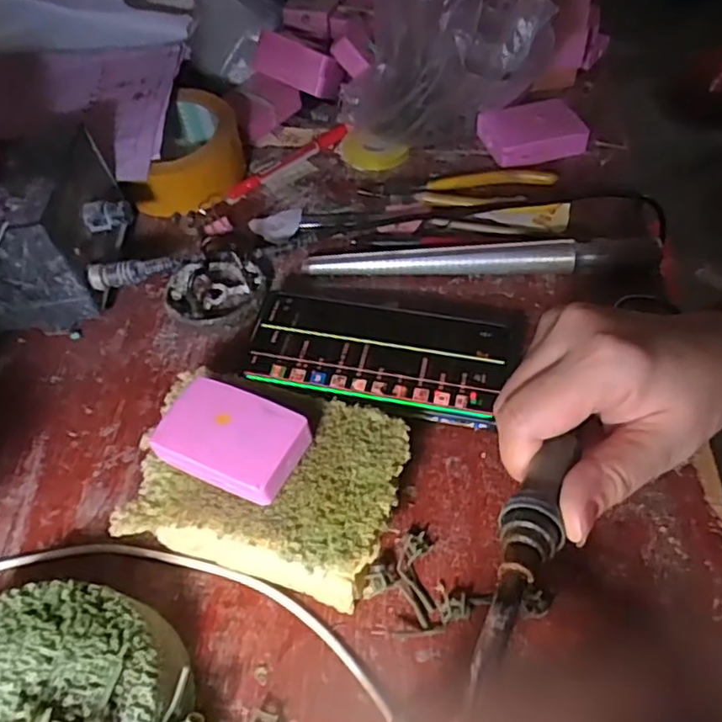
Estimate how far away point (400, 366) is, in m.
0.385
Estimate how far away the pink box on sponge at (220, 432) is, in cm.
30.7
